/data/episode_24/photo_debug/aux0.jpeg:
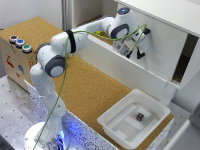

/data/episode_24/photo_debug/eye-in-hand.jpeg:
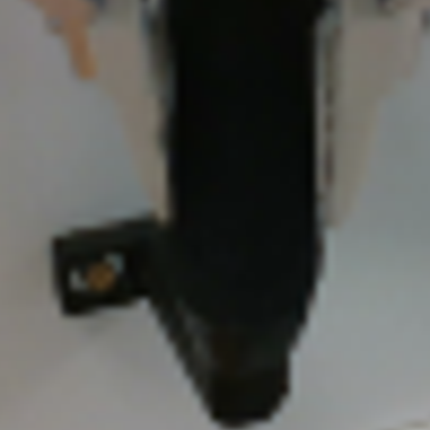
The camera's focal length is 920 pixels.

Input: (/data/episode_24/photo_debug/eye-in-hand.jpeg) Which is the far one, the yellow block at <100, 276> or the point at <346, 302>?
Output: The point at <346, 302>.
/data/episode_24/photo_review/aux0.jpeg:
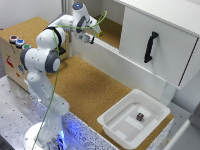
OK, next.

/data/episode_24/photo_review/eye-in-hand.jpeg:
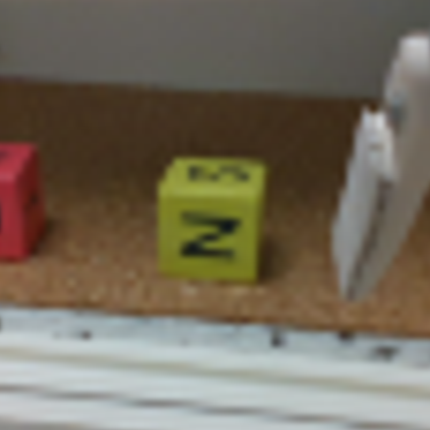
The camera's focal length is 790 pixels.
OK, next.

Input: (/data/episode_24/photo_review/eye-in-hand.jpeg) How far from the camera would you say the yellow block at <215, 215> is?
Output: Roughly 27.0 centimetres.
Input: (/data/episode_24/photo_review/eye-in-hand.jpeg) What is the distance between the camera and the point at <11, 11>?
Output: Roughly 54.9 centimetres.
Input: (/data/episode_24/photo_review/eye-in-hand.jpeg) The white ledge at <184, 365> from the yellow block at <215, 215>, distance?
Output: Roughly 5.4 centimetres.
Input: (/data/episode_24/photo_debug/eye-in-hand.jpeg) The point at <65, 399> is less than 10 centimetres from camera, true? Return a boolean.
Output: False
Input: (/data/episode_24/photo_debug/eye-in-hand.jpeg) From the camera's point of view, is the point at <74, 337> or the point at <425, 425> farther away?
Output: The point at <425, 425>.
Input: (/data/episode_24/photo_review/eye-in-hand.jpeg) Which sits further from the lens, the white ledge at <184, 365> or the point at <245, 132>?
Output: The point at <245, 132>.
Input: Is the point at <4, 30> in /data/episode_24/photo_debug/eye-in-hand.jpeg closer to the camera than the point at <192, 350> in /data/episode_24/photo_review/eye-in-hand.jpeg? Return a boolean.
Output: True
